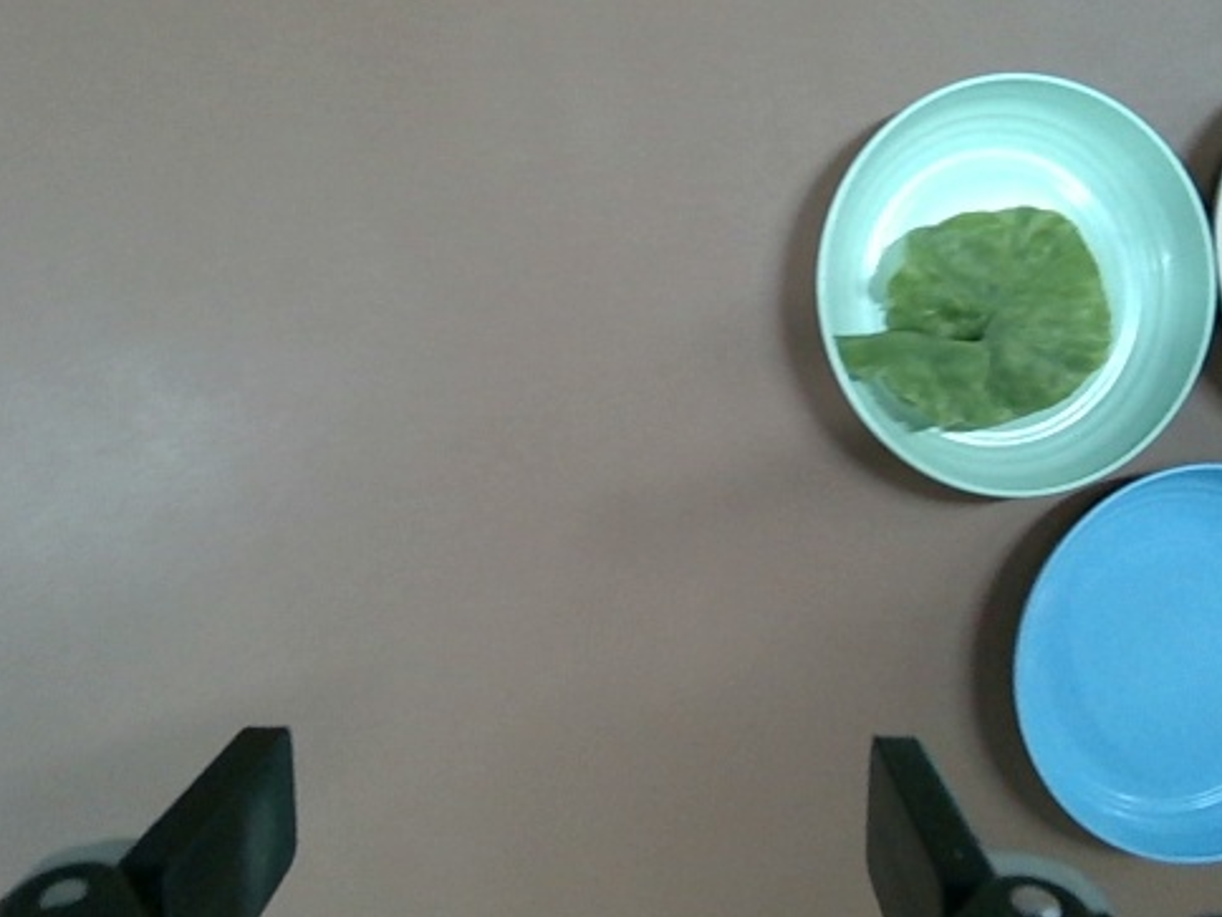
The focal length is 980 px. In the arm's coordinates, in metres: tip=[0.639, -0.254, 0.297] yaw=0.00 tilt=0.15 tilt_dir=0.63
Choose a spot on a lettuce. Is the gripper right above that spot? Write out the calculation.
Lettuce: at (998, 319)
Spot straight below the gripper: (549, 545)
Error right in the image ≈ 0.217 m
Error up in the image ≈ 0.104 m
Image right, in the arm's axes = (cos(yaw), sin(yaw)) = (cos(0.00), sin(0.00)) = (1.000, 0.000)
Image up, in the arm's axes = (-sin(yaw), cos(yaw)) = (0.000, 1.000)
Move = error right * image right + error up * image up = 0.217 * (1.000, 0.000) + 0.104 * (0.000, 1.000) = (0.217, 0.104) m
Target = tip + move = (0.639, -0.254) + (0.217, 0.104) = (0.856, -0.150) m
Length of the move = sqrt(0.217^2 + 0.104^2) = 0.241 m
Lined up (within 0.02 m)? 0.241 >= 0.02, so no
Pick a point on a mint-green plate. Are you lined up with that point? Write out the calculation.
Mint-green plate: at (993, 142)
Spot straight below the gripper: (549, 545)
Error right in the image ≈ 0.218 m
Error up in the image ≈ 0.191 m
Image right, in the arm's axes = (cos(yaw), sin(yaw)) = (cos(0.00), sin(0.00)) = (1.000, 0.000)
Image up, in the arm's axes = (-sin(yaw), cos(yaw)) = (0.000, 1.000)
Move = error right * image right + error up * image up = 0.218 * (1.000, 0.000) + 0.191 * (0.000, 1.000) = (0.218, 0.191) m
Target = tip + move = (0.639, -0.254) + (0.218, 0.191) = (0.857, -0.063) m
Length of the move = sqrt(0.218^2 + 0.191^2) = 0.290 m
Lined up (within 0.02 m)? 0.290 >= 0.02, so no
